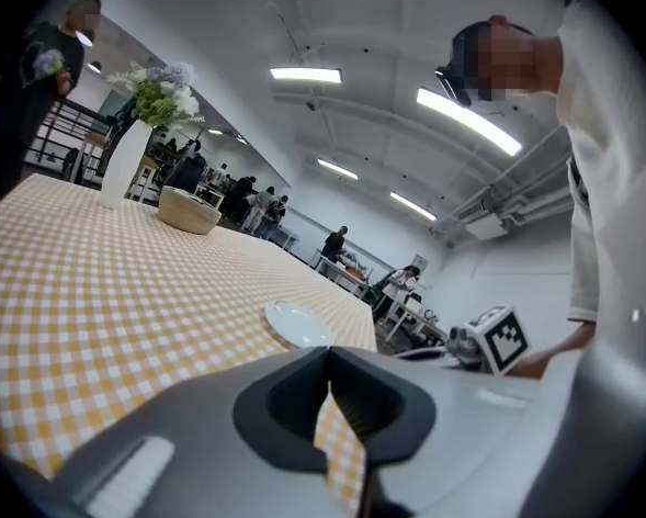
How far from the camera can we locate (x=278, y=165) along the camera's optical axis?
14.586 feet

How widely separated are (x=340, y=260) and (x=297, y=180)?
4152 millimetres

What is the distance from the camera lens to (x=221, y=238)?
0.558 meters

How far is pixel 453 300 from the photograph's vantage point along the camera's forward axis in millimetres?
3028

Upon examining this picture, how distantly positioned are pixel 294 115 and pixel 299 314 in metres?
5.006

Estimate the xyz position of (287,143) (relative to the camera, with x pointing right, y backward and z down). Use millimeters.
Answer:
(-1019, -4235, -3380)

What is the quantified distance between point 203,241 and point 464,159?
3574mm

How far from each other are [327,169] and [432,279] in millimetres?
4848

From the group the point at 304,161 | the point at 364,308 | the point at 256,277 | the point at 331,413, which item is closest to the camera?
the point at 331,413

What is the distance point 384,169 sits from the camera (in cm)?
383.6

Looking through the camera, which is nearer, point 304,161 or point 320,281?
point 320,281

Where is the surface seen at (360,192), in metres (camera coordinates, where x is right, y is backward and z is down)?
(1.180, -5.009, -2.116)

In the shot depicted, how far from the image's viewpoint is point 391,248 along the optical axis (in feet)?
15.661

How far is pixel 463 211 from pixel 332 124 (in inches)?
136.40

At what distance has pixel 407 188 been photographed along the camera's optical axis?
3.922m

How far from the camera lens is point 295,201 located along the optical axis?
18.056 feet

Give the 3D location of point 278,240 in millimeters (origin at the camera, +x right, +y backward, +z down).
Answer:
(-1508, -5440, -613)

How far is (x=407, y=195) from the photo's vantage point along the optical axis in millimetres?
4205

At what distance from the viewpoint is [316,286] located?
705mm

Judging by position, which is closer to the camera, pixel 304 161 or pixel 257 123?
pixel 257 123

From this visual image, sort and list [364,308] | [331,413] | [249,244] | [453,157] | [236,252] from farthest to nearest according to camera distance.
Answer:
[453,157] → [364,308] → [249,244] → [236,252] → [331,413]

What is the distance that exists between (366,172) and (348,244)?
217.6 cm

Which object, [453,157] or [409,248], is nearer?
[453,157]
